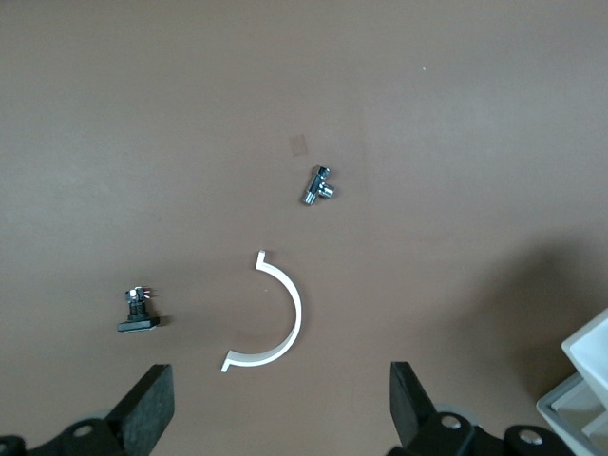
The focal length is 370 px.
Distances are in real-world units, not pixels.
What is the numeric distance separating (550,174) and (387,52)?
309mm

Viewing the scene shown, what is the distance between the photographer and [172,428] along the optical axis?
0.58 m

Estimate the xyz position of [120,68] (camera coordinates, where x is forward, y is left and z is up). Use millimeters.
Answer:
(523, 268, 234)

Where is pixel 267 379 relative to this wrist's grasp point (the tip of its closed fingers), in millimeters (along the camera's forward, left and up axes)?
(416, 52, -171)

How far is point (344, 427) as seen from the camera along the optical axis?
0.59 meters

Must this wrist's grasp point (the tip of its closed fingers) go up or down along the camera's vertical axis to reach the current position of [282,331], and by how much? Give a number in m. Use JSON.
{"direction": "down", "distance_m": 0.091}

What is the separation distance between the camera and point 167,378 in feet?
0.48

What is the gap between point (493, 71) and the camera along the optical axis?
0.54 metres

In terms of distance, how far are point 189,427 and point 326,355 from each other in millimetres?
248

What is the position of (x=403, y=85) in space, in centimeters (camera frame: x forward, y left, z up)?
(53.7, -14.1, 21.5)

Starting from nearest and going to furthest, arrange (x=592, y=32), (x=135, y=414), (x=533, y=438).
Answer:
(x=533, y=438) → (x=135, y=414) → (x=592, y=32)

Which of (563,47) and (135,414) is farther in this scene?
(563,47)

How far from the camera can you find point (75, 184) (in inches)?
21.25

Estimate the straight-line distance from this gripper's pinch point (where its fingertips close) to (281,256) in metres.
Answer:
0.40

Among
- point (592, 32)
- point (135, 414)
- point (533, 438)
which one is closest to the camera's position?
point (533, 438)

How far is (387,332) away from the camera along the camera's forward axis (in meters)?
0.58

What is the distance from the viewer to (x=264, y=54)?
52.7 centimetres

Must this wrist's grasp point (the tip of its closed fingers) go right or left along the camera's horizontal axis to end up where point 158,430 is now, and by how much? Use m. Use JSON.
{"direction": "left", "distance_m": 0.044}

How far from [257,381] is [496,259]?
41.9 cm

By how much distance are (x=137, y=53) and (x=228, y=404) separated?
54.5 cm

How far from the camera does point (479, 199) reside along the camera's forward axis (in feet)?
1.83

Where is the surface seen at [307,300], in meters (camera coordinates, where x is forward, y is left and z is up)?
(0.568, -0.001, -0.106)

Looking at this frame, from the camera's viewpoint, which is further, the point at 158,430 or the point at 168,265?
the point at 168,265

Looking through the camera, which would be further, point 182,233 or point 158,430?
point 182,233

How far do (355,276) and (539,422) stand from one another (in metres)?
0.39

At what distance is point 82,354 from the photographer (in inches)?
22.36

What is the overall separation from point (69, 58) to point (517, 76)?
65.0 cm
